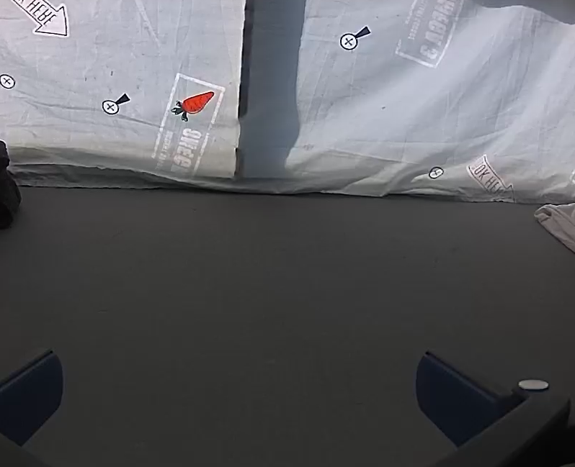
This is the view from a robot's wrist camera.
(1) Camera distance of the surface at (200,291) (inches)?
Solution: 25.4
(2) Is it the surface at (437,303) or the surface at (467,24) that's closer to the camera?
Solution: surface at (437,303)
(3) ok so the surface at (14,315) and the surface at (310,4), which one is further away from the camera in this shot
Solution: surface at (310,4)
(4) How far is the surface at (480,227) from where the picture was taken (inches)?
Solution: 34.1
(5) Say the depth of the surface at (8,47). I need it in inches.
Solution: 29.5
